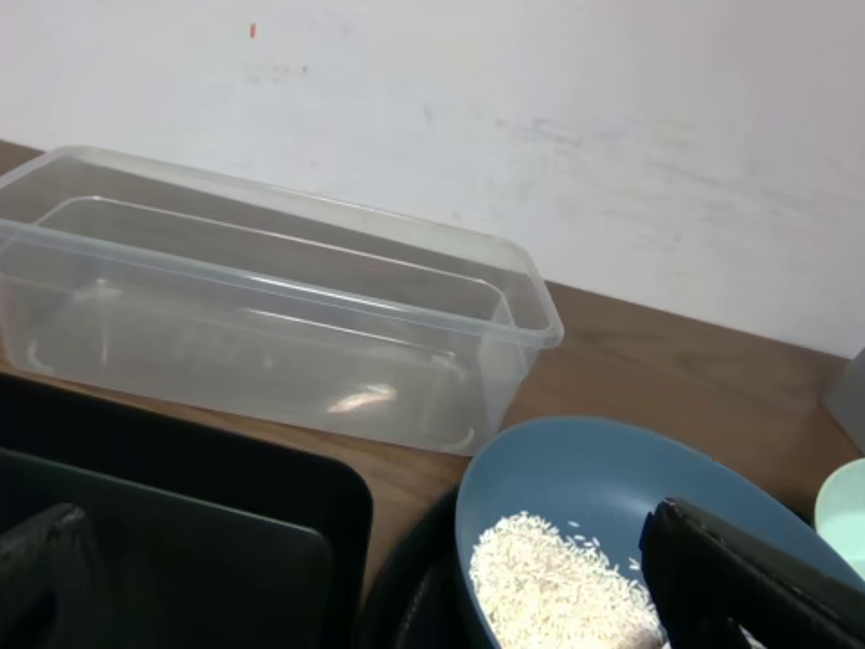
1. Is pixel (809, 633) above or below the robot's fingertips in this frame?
below
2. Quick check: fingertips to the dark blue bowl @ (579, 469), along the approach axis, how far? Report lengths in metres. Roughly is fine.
0.19 m
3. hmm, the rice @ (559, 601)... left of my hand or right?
right
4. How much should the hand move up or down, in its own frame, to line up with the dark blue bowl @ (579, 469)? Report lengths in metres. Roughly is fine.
down: 0.15 m
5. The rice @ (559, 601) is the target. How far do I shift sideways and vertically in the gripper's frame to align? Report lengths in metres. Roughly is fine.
right: 0.09 m, down: 0.16 m
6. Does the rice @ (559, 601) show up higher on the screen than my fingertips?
no
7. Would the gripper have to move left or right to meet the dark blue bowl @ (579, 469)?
right
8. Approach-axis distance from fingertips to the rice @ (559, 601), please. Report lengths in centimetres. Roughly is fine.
12 cm
